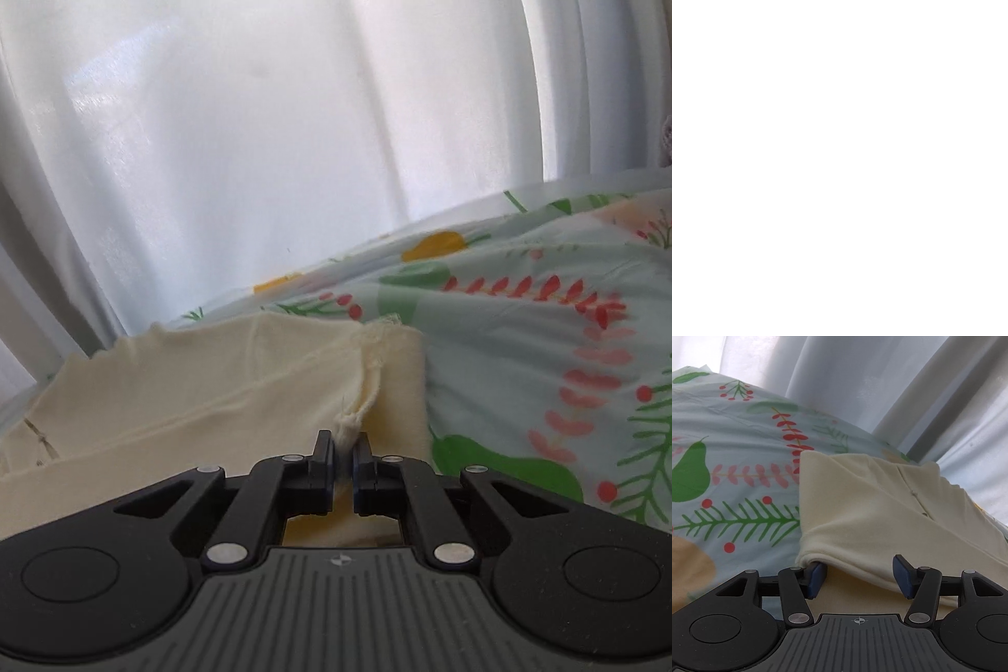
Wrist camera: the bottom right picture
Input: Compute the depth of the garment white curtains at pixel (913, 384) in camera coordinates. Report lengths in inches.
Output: The depth is 11.0 inches.
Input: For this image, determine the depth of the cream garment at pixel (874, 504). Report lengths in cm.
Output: Its depth is about 19.8 centimetres.
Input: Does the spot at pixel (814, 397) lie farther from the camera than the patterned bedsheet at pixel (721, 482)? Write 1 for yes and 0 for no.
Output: 1
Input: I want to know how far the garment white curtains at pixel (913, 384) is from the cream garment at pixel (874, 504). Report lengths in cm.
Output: Somewhere around 23.0 centimetres.
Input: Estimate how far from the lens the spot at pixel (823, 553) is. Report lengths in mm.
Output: Roughly 136 millimetres.
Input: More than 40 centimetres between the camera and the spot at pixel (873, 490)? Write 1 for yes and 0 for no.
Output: 0
